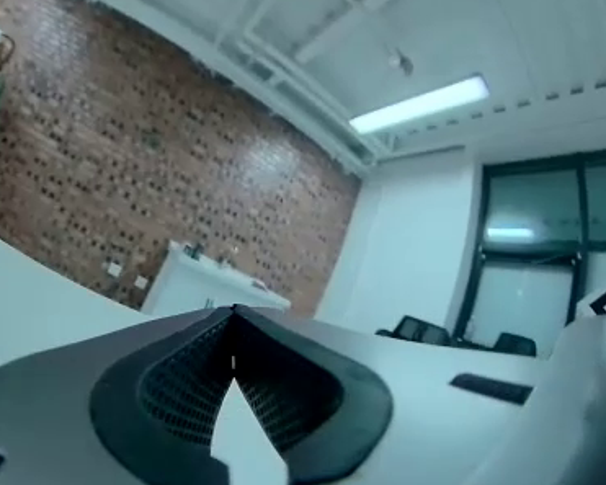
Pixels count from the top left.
For the spot at pixel (84, 46) and the spot at pixel (276, 110), whose distance to the camera is larger? Reply in plain English. Between the spot at pixel (84, 46) and the spot at pixel (276, 110), the one lying at greater depth is the spot at pixel (276, 110).
Tell me: the spot at pixel (365, 301) or the spot at pixel (347, 54), which is nearer the camera? Reply in plain English. Of the spot at pixel (365, 301) and the spot at pixel (347, 54), the one in front from the camera's view is the spot at pixel (347, 54).
distance from camera to the spot at pixel (451, 186), in centimetres? Reply in plain English. The spot at pixel (451, 186) is at a depth of 228 cm.
Tell me the distance from the viewpoint to the spot at pixel (36, 40). [centimetres] Reply in plain English. The distance from the camera to the spot at pixel (36, 40) is 79 cm.
